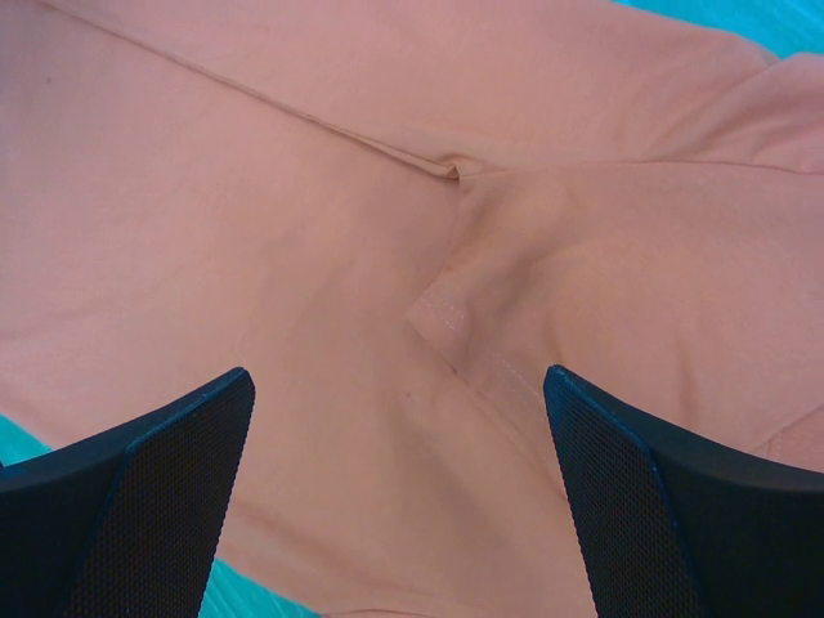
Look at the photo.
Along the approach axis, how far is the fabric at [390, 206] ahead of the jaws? Roughly 4.8 inches ahead of the tips.
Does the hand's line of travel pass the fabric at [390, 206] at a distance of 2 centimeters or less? No.
